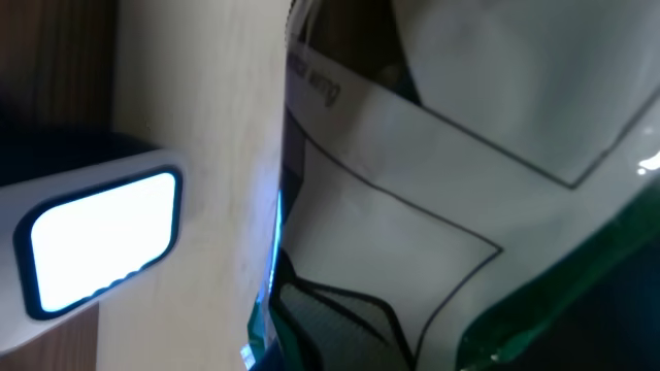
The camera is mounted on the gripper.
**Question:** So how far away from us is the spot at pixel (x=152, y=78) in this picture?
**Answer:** 24.5 centimeters

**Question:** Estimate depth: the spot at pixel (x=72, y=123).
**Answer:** 22.3 centimeters

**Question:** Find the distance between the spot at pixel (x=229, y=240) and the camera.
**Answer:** 28.4 centimeters

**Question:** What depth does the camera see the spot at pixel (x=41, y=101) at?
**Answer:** 19.8 centimeters

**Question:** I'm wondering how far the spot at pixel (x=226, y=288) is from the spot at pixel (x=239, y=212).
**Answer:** 7.8 centimeters

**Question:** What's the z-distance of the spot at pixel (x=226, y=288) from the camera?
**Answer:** 30.2 centimeters

